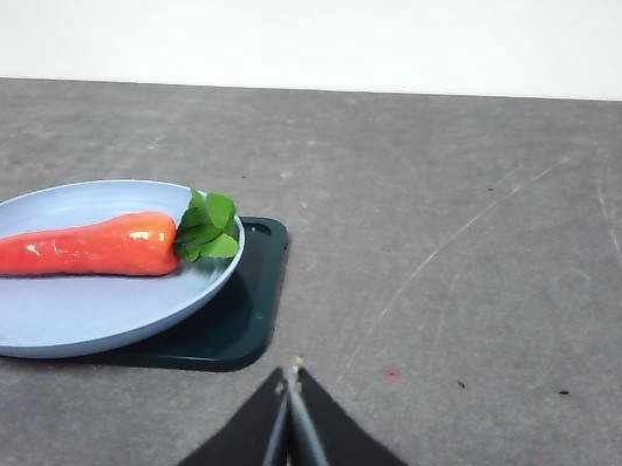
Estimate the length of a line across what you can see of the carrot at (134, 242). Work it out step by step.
Physical span ~ 15.2 cm
Endpoints: (4, 276), (232, 218)
Span in pixels = sqrt((232 - 4)**2 + (276 - 218)**2) = 235 px
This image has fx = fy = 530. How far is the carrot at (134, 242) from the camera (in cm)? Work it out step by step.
Depth = focal length * physical span / span in pixels = 530 * 15.2 / 235 = 34.3 cm
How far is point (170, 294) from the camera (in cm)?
33.5
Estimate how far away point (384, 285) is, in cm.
36.1
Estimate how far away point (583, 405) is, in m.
0.275
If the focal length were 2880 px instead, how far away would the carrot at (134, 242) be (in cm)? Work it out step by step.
Depth = focal length * physical span / span in pixels = 2880 * 15.2 / 235 = 186.3 cm
